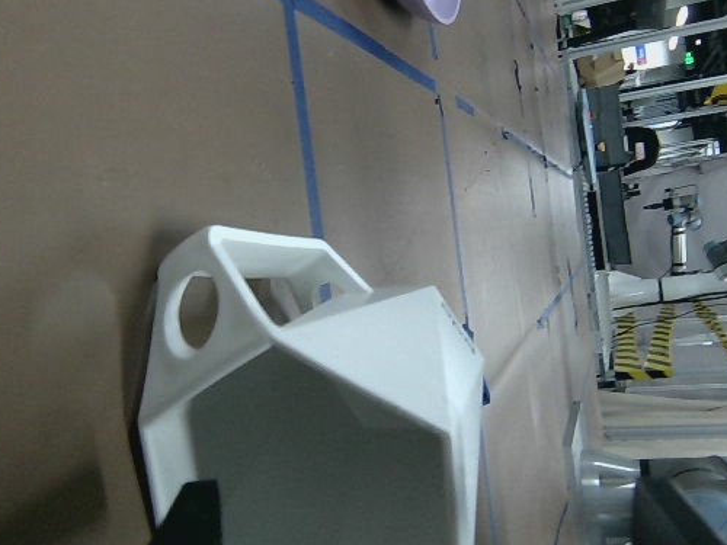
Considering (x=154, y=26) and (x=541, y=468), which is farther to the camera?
(x=541, y=468)

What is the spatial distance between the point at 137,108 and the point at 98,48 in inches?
0.69

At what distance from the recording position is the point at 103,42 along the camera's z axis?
16.7cm

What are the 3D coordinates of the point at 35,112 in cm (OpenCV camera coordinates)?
(-7.1, -3.5, 14.5)

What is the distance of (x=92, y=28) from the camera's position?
16.4cm

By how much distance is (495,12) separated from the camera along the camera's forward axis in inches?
31.83

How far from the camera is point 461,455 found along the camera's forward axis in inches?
5.65

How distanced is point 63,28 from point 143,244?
5.4 centimetres

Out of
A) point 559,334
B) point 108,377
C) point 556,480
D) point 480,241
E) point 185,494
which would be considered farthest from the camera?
point 559,334

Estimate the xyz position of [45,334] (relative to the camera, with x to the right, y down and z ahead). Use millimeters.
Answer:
(-66, 13, 143)

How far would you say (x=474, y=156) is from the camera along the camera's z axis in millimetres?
595

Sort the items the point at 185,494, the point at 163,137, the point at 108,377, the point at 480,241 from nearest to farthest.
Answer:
the point at 185,494
the point at 108,377
the point at 163,137
the point at 480,241

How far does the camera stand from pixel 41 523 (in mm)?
138

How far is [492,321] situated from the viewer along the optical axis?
0.588m

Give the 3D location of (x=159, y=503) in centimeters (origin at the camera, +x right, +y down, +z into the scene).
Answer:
(-4.9, 5.5, 16.4)

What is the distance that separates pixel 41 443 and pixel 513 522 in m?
0.518

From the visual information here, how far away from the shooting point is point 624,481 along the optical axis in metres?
1.011

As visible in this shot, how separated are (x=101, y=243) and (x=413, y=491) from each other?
0.091 meters

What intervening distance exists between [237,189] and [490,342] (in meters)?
0.393

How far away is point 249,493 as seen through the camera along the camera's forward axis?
0.538 feet

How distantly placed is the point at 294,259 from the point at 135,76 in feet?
0.240

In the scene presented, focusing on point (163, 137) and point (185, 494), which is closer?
point (185, 494)

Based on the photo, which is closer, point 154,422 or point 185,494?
point 185,494
